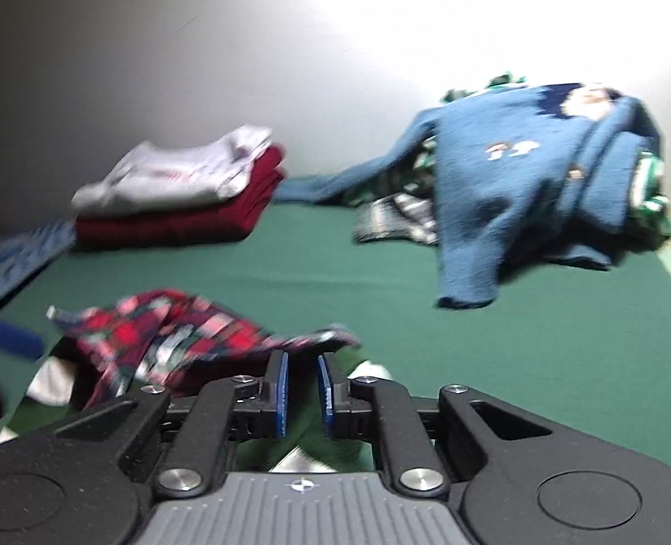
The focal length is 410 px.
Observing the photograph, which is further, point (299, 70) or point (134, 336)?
point (299, 70)

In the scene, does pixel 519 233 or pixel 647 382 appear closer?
pixel 647 382

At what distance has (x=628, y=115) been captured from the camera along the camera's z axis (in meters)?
0.345

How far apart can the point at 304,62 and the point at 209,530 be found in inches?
23.69

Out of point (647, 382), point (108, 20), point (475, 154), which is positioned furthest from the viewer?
point (108, 20)

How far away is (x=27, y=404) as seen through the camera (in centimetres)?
21.1

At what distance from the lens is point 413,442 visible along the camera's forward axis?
2.77 inches

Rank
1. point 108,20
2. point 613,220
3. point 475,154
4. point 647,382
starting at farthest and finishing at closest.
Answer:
point 108,20
point 475,154
point 613,220
point 647,382

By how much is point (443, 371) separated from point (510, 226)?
131mm

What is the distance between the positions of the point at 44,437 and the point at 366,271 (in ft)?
1.106

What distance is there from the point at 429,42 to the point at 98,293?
1.772ft

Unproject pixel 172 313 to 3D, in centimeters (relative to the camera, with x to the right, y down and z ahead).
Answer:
(-11.1, 2.9, 26.7)

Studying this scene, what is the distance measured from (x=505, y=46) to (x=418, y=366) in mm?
461

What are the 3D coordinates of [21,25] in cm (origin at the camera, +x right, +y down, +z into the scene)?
(-62.3, -50.0, 53.3)

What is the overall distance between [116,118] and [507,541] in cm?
78.4

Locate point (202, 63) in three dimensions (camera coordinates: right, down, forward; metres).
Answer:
(-0.204, -0.328, 0.560)

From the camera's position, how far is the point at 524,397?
235 millimetres

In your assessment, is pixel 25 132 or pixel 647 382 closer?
pixel 647 382

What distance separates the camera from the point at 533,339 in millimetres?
274

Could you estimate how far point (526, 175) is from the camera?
12.33 inches

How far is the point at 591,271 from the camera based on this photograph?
1.052 ft

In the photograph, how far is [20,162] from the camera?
714 millimetres

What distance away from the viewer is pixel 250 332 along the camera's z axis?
27.2cm
